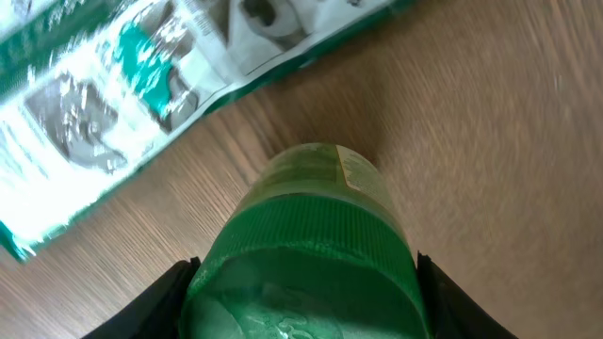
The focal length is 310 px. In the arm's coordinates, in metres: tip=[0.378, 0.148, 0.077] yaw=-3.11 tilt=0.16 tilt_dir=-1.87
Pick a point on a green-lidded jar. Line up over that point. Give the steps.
Green-lidded jar: pixel (306, 276)
Where the gripper would land: (298, 280)
Error right in the picture ≈ 0.001 m
Error up in the picture ≈ 0.015 m
Picture right, in the arm's axes = (cos(yaw), sin(yaw)) = (cos(-3.11), sin(-3.11)) = (-1.000, -0.032)
Picture up, in the arm's axes = (-sin(yaw), cos(yaw)) = (0.032, -1.000)
Move = error right * picture right + error up * picture up = 0.001 * (-1.000, -0.032) + 0.015 * (0.032, -1.000) = (-0.001, -0.015) m
Target = tip + move = (0.378, 0.148) + (-0.001, -0.015) = (0.377, 0.133) m
Length of the move = sqrt((-0.001)^2 + (-0.015)^2) = 0.015 m
Lined up before moving (within 0.02 m)? 0.015 < 0.02, so yes
